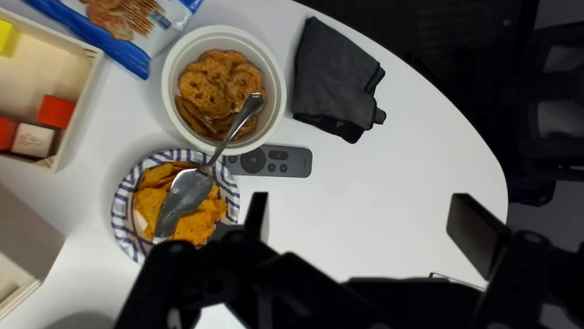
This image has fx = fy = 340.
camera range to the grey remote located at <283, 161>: 20 inches
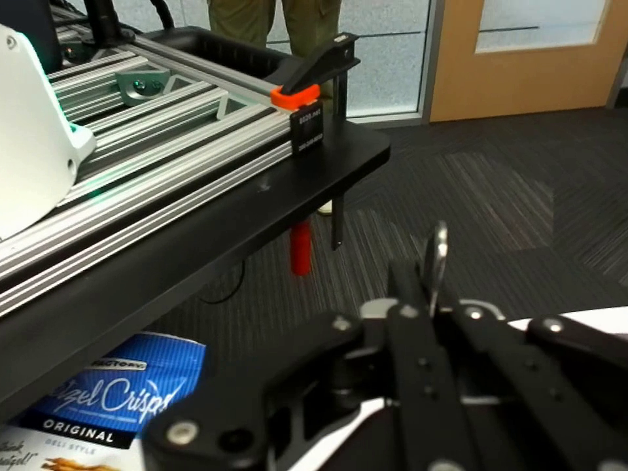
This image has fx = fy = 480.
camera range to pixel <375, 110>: 91 inches
